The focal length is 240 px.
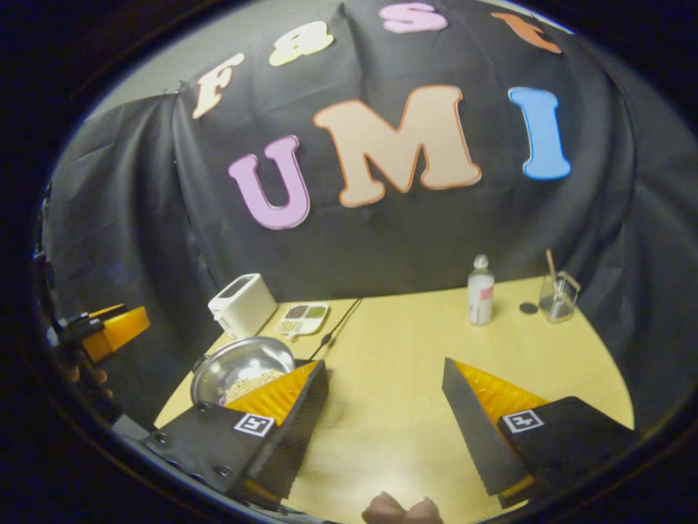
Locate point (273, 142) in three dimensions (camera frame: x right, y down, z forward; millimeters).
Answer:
(-223, -373, 550)

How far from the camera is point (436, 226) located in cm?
57.8

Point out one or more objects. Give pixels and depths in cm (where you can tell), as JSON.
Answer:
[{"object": "pot", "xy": [242, 368], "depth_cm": 48.9}, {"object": "black cable", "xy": [327, 338]}, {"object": "wooden table", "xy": [412, 394], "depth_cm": 38.6}, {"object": "glass holder", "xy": [557, 299]}, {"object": "bottle", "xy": [480, 291], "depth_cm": 45.6}]

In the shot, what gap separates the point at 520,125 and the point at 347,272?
0.693 metres

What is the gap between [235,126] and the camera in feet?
1.720

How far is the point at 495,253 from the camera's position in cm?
57.1

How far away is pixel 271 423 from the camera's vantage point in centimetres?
7.0

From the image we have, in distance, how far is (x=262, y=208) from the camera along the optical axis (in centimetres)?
66.0

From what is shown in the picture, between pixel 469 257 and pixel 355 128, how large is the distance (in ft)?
1.650

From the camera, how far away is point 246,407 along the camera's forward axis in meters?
0.085

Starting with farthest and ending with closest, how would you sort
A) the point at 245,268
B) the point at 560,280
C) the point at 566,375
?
the point at 245,268 > the point at 560,280 > the point at 566,375

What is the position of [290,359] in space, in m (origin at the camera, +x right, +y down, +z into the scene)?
(-0.125, 0.220, 0.428)

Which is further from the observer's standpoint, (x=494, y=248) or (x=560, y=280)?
(x=494, y=248)

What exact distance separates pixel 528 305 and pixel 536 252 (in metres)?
0.186

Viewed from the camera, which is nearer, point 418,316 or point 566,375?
point 566,375

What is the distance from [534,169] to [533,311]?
43.0 centimetres

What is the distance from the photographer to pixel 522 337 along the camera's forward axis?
40.7 centimetres

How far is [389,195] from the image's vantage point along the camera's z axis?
0.564m
